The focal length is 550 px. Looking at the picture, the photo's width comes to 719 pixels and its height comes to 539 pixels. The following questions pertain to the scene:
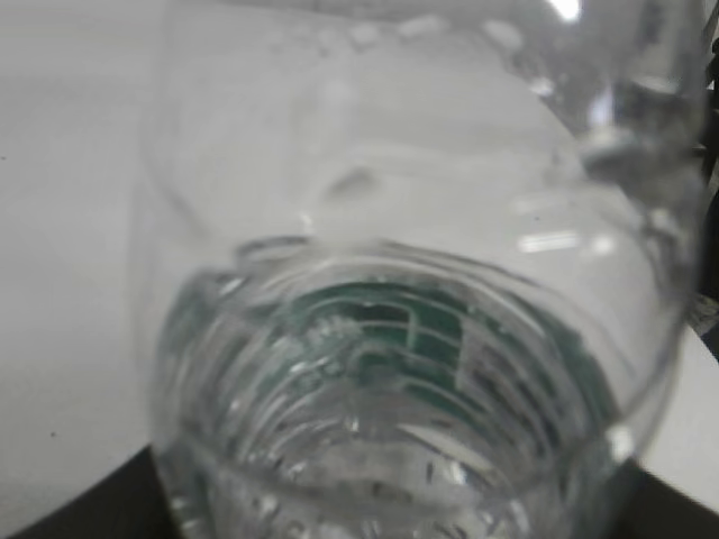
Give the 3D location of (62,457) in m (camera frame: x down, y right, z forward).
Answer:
(0.058, -0.083, 0.157)

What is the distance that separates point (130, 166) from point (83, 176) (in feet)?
0.078

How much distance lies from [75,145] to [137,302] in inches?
4.76

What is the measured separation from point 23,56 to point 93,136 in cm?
12.5

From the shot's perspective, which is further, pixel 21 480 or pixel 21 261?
pixel 21 261

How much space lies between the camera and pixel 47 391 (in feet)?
0.568

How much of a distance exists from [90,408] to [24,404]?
0.019 m

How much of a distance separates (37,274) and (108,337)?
0.148ft

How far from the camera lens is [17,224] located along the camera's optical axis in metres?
0.235

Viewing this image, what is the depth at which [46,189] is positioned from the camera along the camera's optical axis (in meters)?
0.258

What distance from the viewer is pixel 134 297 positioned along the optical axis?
0.222 m

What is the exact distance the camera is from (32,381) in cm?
17.5

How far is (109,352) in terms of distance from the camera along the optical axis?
0.190 metres

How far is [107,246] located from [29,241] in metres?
0.029

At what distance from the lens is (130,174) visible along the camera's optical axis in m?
0.280

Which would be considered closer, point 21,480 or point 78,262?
point 21,480

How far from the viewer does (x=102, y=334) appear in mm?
195

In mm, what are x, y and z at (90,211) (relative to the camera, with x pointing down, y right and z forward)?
(-18, -121, 250)

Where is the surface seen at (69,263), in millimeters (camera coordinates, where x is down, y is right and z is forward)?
(5, -115, 221)

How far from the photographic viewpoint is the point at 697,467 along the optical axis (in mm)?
205
